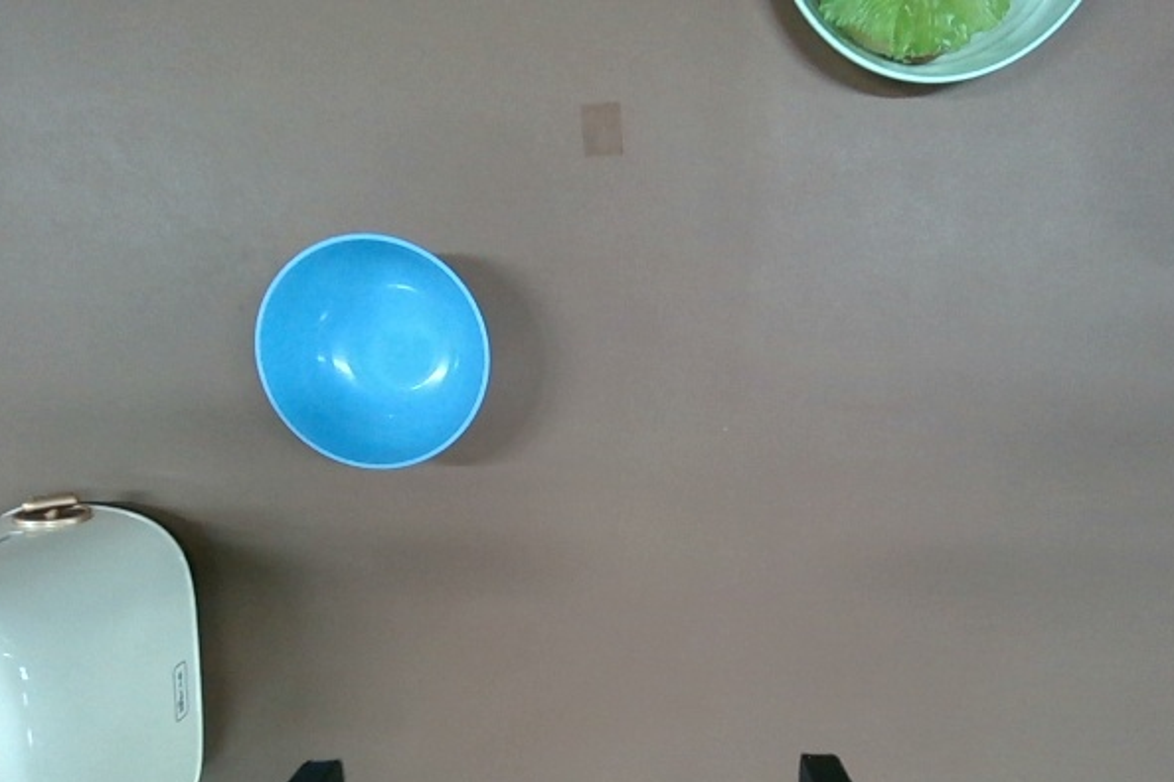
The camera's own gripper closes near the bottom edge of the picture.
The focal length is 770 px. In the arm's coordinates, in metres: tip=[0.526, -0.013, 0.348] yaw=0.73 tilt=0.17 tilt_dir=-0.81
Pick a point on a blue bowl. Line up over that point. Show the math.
Blue bowl: at (370, 340)
Spot straight below the gripper: (605, 439)
Error right in the image ≈ -0.147 m
Error up in the image ≈ 0.068 m
Image right, in the arm's axes = (cos(yaw), sin(yaw)) = (cos(0.73), sin(0.73)) = (0.745, 0.667)
Image up, in the arm's axes = (-sin(yaw), cos(yaw)) = (-0.667, 0.745)
Move = error right · image right + error up · image up = -0.147 · (0.745, 0.667) + 0.068 · (-0.667, 0.745) = (-0.155, -0.047) m
Target = tip + move = (0.526, -0.013) + (-0.155, -0.047) = (0.371, -0.060) m
Length of the move = √((-0.155)² + (-0.047)²) = 0.162 m
Lined up before the move (within 0.02 m)? 0.162 ≥ 0.02, so no
